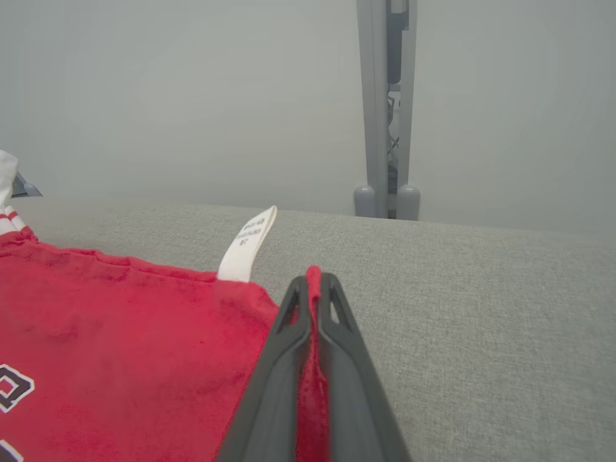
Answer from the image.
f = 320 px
Input: I'd like to know which is nearer the camera: pixel (24,52) or pixel (178,61).
Output: pixel (178,61)
Input: Checking: how far is pixel (97,109) from my camera right now? Roughly is fine.
Output: 684 millimeters
Input: how far away is pixel (307,54) from pixel (516,151)
Roughly is fine.
Output: 334 millimeters
Input: Okay, pixel (307,54) versus pixel (117,129): which one's closer to the camera?
Output: pixel (307,54)
